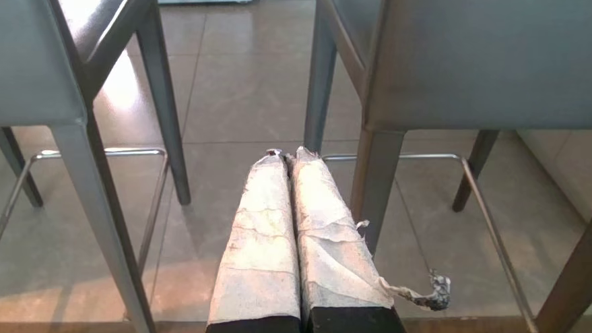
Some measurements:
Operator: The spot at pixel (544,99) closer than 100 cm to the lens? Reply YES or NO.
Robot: YES.
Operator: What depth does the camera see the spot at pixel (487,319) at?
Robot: Roughly 90.5 cm.
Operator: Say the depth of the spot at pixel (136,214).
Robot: 107.2 cm or so.
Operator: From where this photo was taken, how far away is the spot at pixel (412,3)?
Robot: Looks like 39.0 cm.
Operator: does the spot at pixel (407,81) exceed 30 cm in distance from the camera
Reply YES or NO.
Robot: YES.
